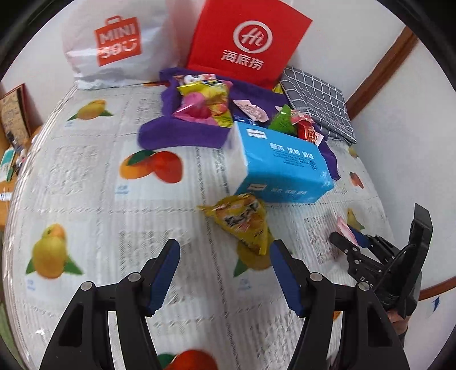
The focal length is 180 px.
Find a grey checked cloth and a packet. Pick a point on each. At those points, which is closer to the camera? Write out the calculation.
Grey checked cloth: at (311, 95), depth ≈ 42.0 cm
Packet: at (241, 215), depth ≈ 17.3 cm
Compare the depths: 17.3 < 42.0
Closer to the camera: packet
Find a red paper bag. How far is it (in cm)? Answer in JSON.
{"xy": [227, 48], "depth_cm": 27.1}
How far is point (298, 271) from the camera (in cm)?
7.9
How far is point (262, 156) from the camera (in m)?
0.191
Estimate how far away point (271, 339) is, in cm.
14.4
